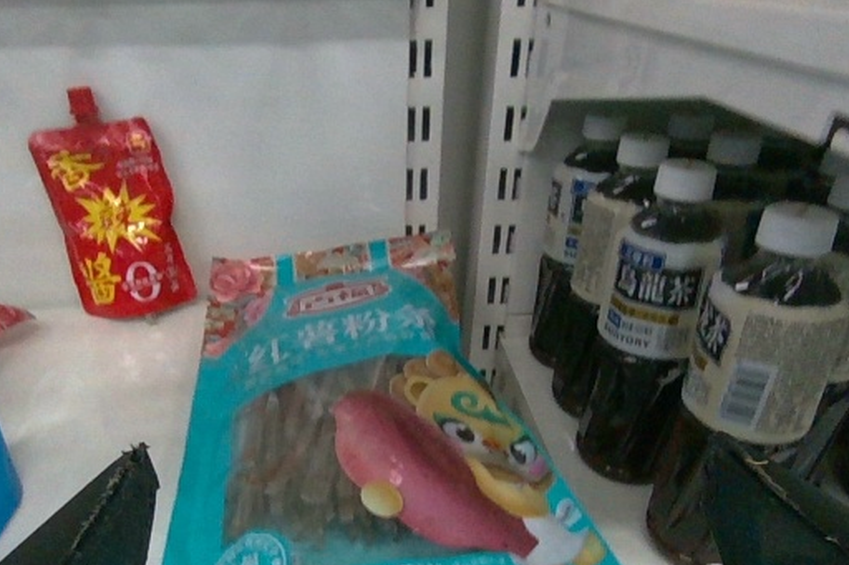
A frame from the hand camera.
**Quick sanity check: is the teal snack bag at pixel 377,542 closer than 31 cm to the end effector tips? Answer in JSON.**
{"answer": true}

